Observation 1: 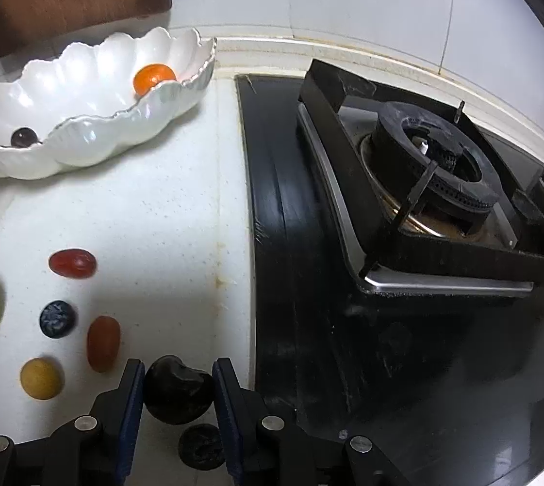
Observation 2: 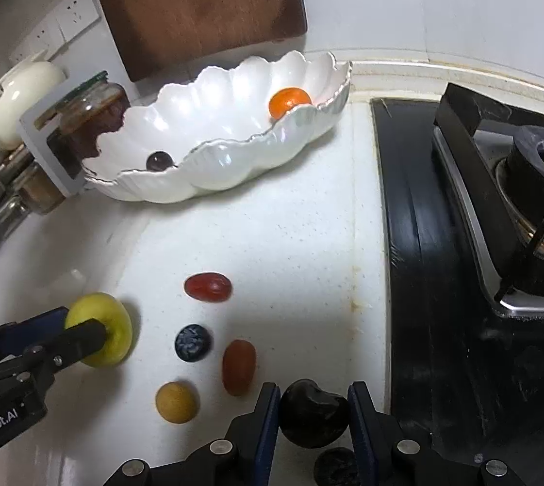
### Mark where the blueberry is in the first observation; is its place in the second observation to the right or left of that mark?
right

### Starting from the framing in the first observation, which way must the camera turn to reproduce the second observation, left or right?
left

